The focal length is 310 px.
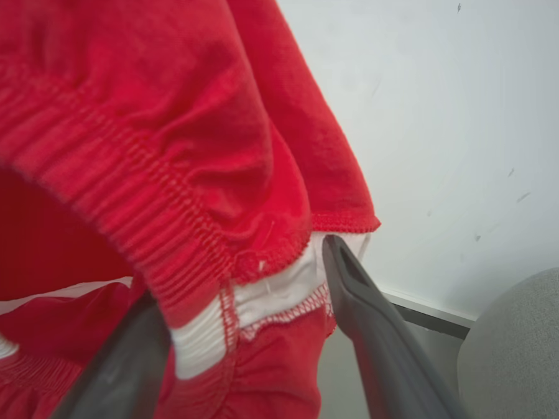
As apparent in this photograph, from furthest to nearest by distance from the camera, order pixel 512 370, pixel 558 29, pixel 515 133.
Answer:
pixel 515 133
pixel 558 29
pixel 512 370

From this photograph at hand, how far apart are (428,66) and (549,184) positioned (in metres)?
0.26

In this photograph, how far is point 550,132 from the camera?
431 mm

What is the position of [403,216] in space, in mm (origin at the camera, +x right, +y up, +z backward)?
(237, -13, -572)

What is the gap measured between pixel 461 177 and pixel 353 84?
0.24 meters

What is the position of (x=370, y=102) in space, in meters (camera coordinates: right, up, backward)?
(0.151, 0.178, -0.513)

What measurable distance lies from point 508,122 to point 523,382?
0.36 metres

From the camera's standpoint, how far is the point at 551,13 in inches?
14.99

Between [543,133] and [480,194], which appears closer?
[543,133]

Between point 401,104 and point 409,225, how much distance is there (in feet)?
0.73

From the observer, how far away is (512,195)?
0.48 metres

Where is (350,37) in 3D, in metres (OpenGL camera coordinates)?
(0.111, 0.268, -0.487)

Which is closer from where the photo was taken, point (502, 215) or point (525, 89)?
point (525, 89)

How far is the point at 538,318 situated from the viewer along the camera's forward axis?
1.119 feet

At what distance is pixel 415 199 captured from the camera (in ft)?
1.81

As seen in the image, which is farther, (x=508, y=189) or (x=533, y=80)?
(x=508, y=189)

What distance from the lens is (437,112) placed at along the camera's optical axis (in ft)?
1.58

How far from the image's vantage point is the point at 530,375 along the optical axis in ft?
1.00

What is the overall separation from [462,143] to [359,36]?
0.23 m

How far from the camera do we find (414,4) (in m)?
0.44

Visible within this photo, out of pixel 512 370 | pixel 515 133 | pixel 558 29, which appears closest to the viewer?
pixel 512 370

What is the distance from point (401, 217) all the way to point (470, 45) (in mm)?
287

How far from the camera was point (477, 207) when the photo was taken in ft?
1.69
